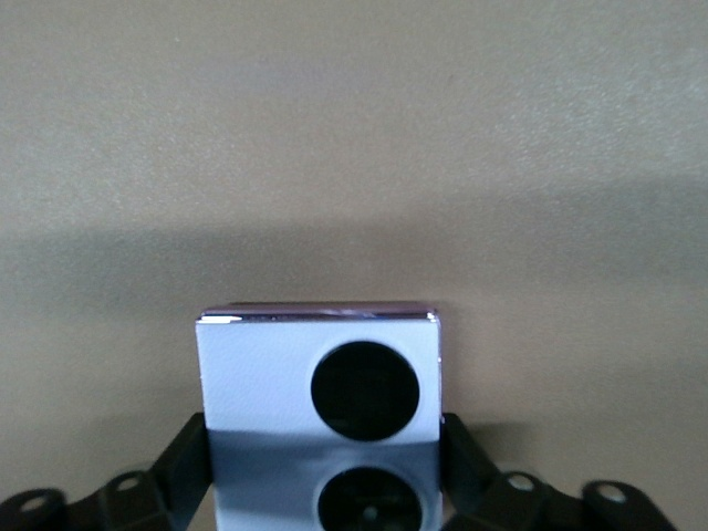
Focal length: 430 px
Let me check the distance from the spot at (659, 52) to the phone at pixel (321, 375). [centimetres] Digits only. 13.0
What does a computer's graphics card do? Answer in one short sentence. It processes and produces the images shown on the computer's screen.
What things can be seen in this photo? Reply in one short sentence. A pale rectangular object with dark circles, two black gripper fingers and a plain greyish-beige surface are in view.
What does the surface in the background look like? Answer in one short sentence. It is a plain, greyish-beige surface with soft shadows across it.
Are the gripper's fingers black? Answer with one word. Yes
